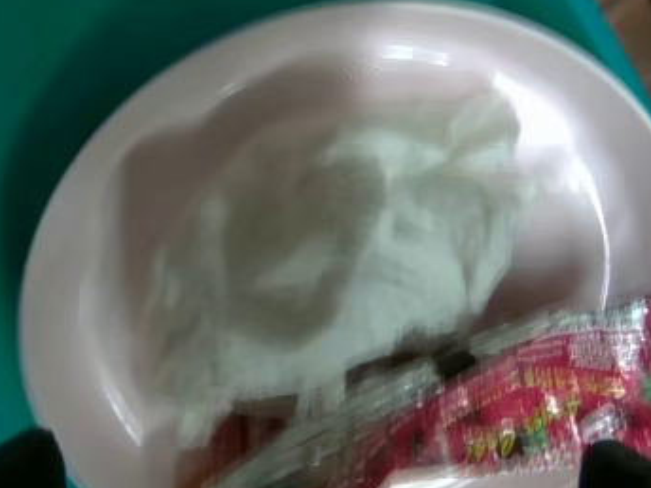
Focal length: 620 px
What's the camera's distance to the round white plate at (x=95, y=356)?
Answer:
approximately 0.170m
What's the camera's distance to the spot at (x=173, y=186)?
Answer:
approximately 0.152m
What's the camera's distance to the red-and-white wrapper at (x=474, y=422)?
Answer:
approximately 0.176m
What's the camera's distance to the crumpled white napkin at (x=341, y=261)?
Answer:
approximately 0.132m
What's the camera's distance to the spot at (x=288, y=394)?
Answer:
approximately 0.152m
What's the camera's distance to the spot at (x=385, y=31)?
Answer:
approximately 0.138m
